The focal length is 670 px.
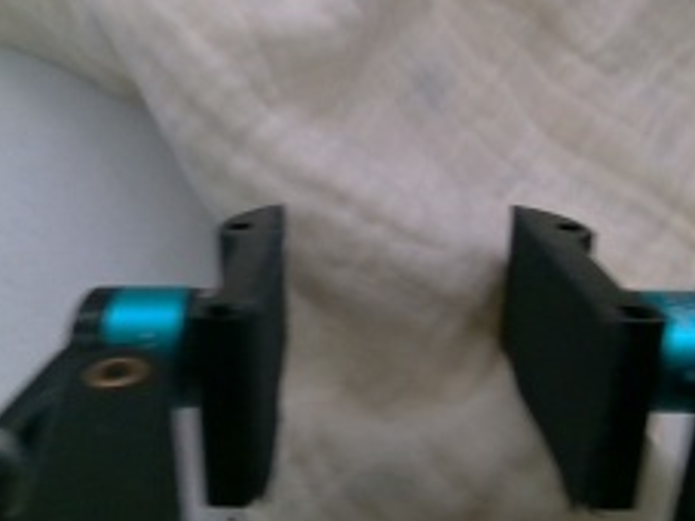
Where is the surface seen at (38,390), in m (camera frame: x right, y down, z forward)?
(-0.032, 0.014, 0.069)

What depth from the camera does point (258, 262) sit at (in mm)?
86

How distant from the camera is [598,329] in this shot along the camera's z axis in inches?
3.07

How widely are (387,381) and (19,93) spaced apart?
0.426 feet

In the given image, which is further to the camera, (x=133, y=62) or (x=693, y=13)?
(x=693, y=13)

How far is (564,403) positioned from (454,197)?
0.067 metres

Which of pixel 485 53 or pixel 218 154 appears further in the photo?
pixel 485 53

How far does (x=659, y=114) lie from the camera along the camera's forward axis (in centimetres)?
17.3

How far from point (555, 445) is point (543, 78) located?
116 millimetres

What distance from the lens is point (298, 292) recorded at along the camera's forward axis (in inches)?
4.68

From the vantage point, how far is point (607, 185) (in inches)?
6.44

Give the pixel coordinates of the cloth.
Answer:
[405, 170]

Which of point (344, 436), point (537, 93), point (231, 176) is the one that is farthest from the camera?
point (537, 93)

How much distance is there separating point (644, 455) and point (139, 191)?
4.97 inches

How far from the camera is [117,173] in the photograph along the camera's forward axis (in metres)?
0.165

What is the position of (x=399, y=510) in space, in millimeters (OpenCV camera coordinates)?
(8, 36, 99)

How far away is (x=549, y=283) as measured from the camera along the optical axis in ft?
0.304

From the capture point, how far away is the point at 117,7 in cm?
14.0
